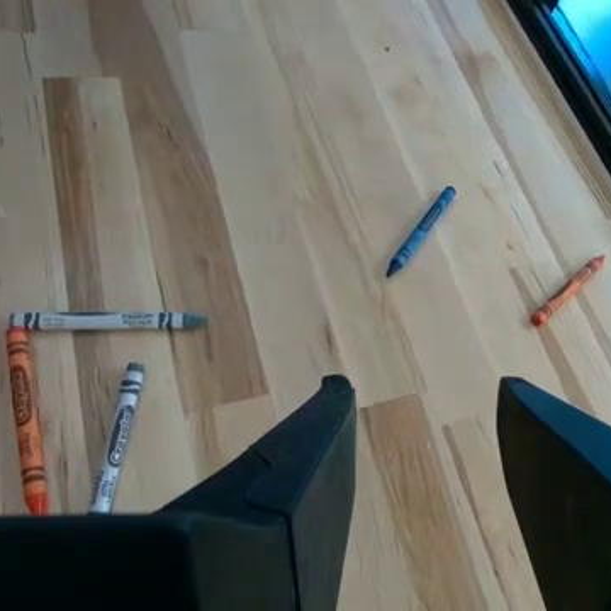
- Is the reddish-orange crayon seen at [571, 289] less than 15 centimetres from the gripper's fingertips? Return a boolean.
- False
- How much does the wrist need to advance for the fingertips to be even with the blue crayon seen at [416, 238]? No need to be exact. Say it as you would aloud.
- Twenty-six centimetres
